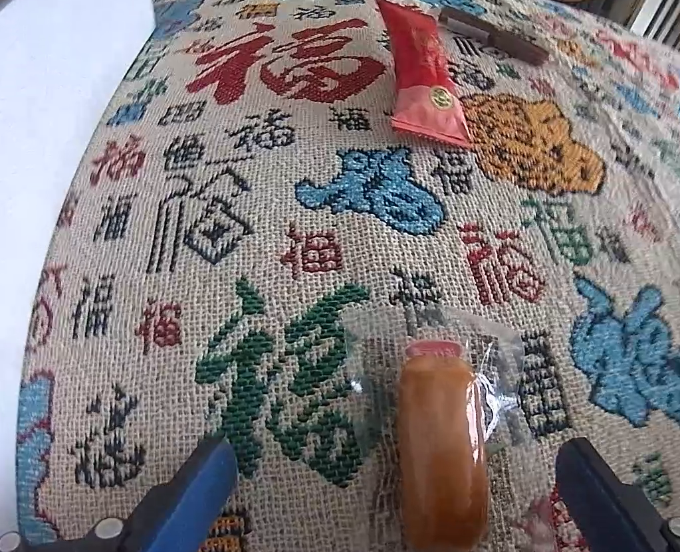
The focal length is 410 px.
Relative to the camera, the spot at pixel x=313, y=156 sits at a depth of 18 cm.
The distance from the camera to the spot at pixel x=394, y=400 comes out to 12 cm.
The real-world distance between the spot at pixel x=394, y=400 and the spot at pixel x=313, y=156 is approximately 11 cm.
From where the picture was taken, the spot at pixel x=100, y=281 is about 15 cm away.
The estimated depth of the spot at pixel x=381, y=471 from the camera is 11 cm.
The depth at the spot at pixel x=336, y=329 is 14 cm.
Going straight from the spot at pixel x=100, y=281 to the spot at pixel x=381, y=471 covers 13 cm.
